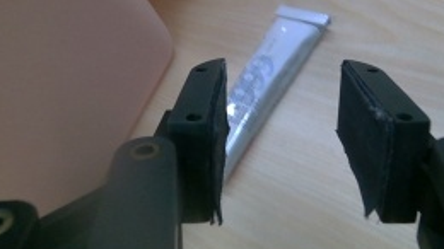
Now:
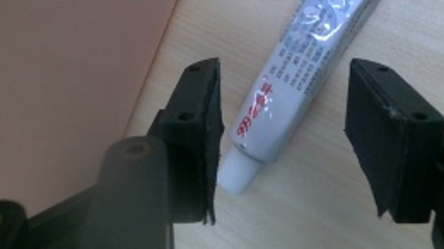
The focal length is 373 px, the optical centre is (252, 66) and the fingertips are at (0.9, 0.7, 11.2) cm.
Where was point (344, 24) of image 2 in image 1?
[269, 85]
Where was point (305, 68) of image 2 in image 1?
[245, 112]
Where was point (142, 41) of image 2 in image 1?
[132, 100]
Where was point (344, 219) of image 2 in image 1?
[292, 248]
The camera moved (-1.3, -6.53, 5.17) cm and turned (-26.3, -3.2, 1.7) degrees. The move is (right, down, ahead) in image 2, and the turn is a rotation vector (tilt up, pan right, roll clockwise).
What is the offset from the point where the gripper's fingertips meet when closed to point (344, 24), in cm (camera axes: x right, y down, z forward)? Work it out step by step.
Same point in image 1: (269, 85)
Lens distortion: small
Corrected for the turn = (269, 85) rotated by (26.3, 3.2, -1.7) degrees = (291, -97)
Disparity in y = -97 − 24 = -121 px
Pixels from centre = -97 − 66 = -163 px
Depth = (focal length × move down − pixels from centre × move ahead) ÷ disparity = (373 × (-6.53) − (-163) × 5.17) ÷ (-121) = (-2435.69 − (-842.71)) ÷ (-121) = -1592.98 ÷ (-121) = 13.2 cm
Right of the camera = (x − centre x) × depth ÷ focal length = (344 − 252) × 13.2 ÷ 373 = 3.3 cm
Down from the camera = (y − centre y) × depth ÷ focal length = (24 − 66) × 13.2 ÷ 373 = -1.5 cm
Offset = (right, down, depth) − fingertips = (3.3, -1.5, 13.2) − (0.9, 0.7, 11.2) = (2.4, -2.2, 2.0) cm
Between the fingers? no
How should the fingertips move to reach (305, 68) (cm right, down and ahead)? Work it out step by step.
Same point in image 1: (245, 112)
Lens distortion: small
Corrected for the turn = (245, 112) rotated by (26.3, 3.2, -1.7) degrees = (265, -65)
Disparity in y = -65 − 68 = -133 px
Pixels from centre = -65 − 66 = -131 px
Depth = (focal length × move down − pixels from centre × move ahead) ÷ disparity = (373 × (-6.53) − (-131) × 5.17) ÷ (-133) = (-2435.69 − (-677.27)) ÷ (-133) = -1758.42 ÷ (-133) = 13.2 cm
Right of the camera = (x − centre x) × depth ÷ focal length = (305 − 252) × 13.2 ÷ 373 = 1.9 cm
Down from the camera = (y − centre y) × depth ÷ focal length = (68 − 66) × 13.2 ÷ 373 = 0.1 cm
Offset = (right, down, depth) − fingertips = (1.9, 0.1, 13.2) − (0.9, 0.7, 11.2) = (1.0, -0.6, 2.0) cm
Between the fingers? no
